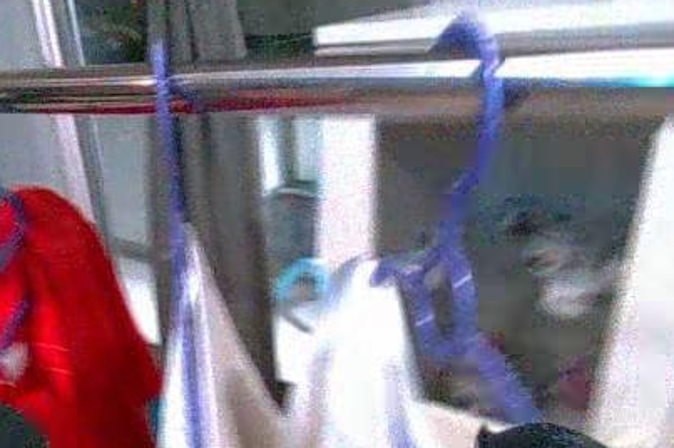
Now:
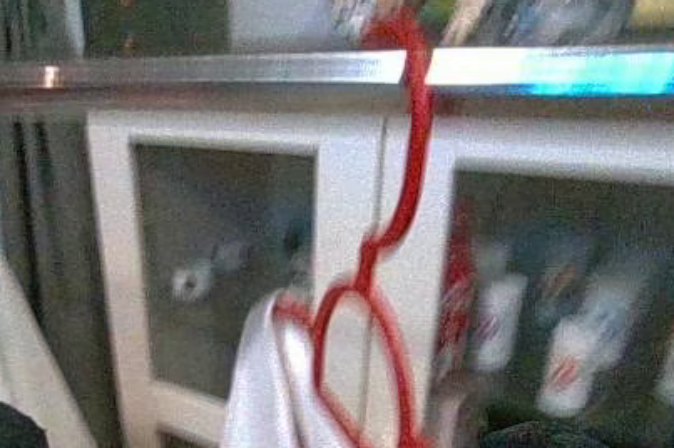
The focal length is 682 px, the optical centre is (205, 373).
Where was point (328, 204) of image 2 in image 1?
[668, 190]
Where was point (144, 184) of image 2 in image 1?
[387, 170]
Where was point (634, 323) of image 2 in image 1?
out of view
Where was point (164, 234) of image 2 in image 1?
[401, 226]
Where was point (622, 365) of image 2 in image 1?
out of view
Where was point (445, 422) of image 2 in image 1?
out of view
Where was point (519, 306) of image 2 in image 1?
out of view
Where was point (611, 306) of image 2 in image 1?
out of view
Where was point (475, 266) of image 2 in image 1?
out of view
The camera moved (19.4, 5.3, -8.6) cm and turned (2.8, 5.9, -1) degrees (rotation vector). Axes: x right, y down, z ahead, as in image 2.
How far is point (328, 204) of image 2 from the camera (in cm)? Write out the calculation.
Match in image 1: (668, 190)
Lens distortion: small
Corrected for the turn = (668, 190) rotated by (-2.8, -5.9, 1) degrees = (570, 242)
Parallax in x = 570 - 328 = 242 px
Pixels from centre = 570 - 205 = 365 px
Depth = (focal length * move right - pixels from centre * move ahead) / parallax = (682 * 19.4 - 365 * (-8.6)) / 242 = (13230.8 - (-3139)) / 242 = 16369.8 / 242 = 67.6 cm
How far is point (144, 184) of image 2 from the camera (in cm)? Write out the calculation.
Match in image 1: (387, 170)
Lens distortion: small
Corrected for the turn = (387, 170) rotated by (-2.8, -5.9, 1) degrees = (315, 212)
Parallax in x = 315 - 144 = 171 px
Pixels from centre = 315 - 205 = 110 px
Depth = (focal length * move right - pixels from centre * move ahead) / parallax = (682 * 19.4 - 110 * (-8.6)) / 171 = (13230.8 - (-946)) / 171 = 14176.8 / 171 = 82.9 cm
